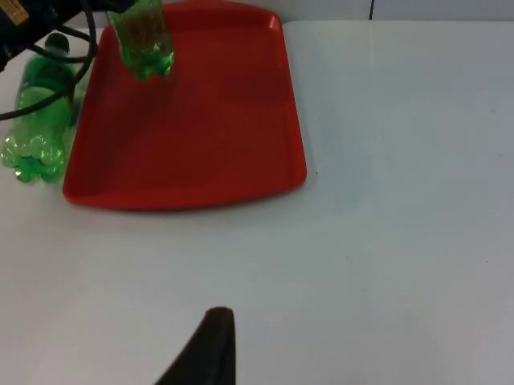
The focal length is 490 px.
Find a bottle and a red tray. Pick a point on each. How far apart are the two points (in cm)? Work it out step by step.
Bottle: at (147, 51), depth: about 55.7 cm
Red tray: at (206, 135), depth: about 56.9 cm
Gap in the image plane: about 11.3 cm
Depth gap = 56.9 - 55.7 = 1.2 cm
Straight-line distance = sqrt(gap in the image plane^2 + depth gap^2) = sqrt(11.3^2 + 1.2^2) = 11.4 cm
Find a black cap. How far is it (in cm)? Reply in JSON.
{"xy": [58, 40], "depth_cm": 64.4}
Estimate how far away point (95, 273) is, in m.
0.456
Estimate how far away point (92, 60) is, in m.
0.658
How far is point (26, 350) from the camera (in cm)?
41.0
